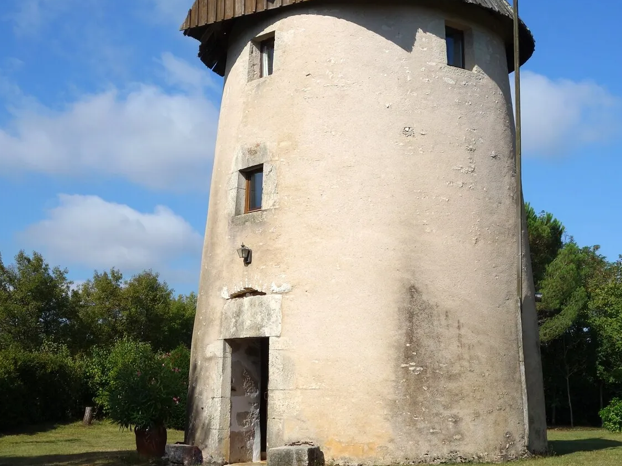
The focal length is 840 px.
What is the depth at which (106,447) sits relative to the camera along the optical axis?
63.1ft

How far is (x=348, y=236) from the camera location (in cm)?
1364

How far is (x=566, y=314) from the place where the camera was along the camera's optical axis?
102ft

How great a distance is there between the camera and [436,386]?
43.8 ft

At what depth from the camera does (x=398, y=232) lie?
44.7ft

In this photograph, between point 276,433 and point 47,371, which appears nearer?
point 276,433

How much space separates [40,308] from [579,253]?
2512 centimetres

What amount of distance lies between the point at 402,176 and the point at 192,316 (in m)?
38.2

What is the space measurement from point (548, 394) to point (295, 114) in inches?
938

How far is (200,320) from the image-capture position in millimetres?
15600

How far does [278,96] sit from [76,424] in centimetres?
1633

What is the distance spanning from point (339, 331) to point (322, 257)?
4.00ft

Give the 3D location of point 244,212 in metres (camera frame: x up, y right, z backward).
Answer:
(0.38, -1.19, -15.02)

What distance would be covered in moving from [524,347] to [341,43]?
20.3 ft

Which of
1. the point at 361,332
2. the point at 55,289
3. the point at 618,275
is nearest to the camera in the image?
the point at 361,332

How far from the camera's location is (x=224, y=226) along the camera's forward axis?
1525 centimetres

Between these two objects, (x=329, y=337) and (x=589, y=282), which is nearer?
(x=329, y=337)

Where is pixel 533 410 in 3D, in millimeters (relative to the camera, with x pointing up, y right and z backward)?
(-3089, 3887, -14790)

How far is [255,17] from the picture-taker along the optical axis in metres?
15.5

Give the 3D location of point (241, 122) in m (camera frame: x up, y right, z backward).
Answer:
(2.04, -1.28, -15.37)

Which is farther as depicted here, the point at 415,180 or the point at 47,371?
the point at 47,371

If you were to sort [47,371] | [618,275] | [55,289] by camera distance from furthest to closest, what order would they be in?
[55,289] → [618,275] → [47,371]

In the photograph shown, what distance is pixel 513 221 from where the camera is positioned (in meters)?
15.0
